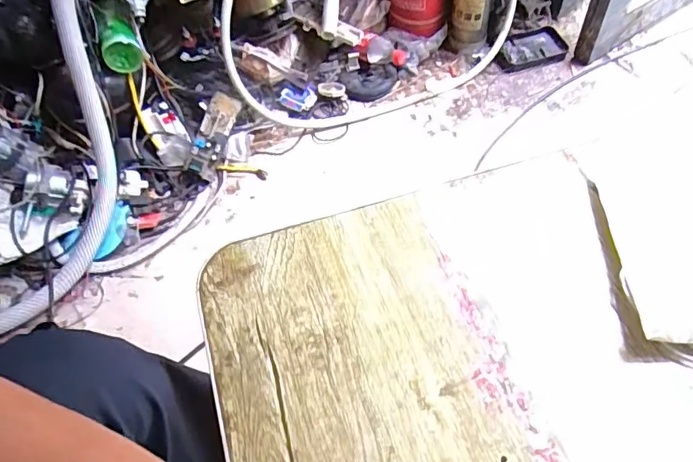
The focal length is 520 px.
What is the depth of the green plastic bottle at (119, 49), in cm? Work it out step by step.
Edge pixels: (122, 19), (122, 75)
True size: about 10.4 cm
Size in the image = 75 - 19 = 56 px
Depth = focal length * true size / size in the image = 520 * 10.4 / 56 = 96.6 cm
